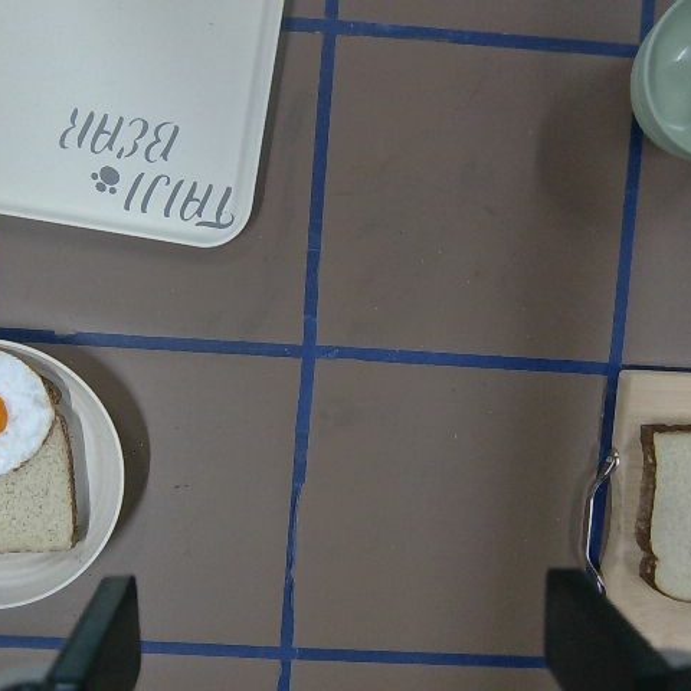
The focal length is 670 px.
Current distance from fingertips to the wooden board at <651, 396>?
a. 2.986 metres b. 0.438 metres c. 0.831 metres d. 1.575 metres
b. 0.438 metres
